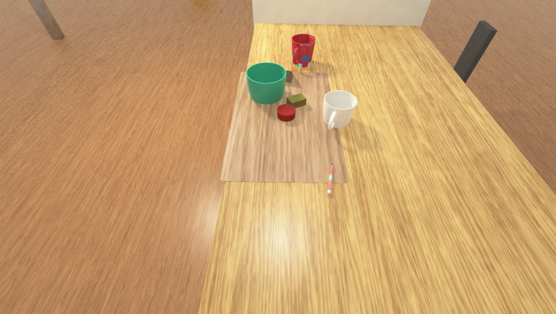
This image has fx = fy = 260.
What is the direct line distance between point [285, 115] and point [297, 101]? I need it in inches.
3
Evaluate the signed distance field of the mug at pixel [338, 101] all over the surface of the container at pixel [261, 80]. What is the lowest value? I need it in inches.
6
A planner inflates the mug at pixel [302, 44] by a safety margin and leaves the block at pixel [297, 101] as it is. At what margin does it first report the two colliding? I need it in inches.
7
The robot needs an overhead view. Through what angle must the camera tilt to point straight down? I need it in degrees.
42
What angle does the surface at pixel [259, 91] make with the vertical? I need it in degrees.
3
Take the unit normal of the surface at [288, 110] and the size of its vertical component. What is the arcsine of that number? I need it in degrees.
90
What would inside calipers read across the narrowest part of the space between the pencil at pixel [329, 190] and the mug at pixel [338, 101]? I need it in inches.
4
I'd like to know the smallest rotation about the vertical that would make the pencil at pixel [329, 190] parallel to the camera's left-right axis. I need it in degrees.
78
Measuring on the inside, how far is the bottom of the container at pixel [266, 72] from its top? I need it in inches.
3
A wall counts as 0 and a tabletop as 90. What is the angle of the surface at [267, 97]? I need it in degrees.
7
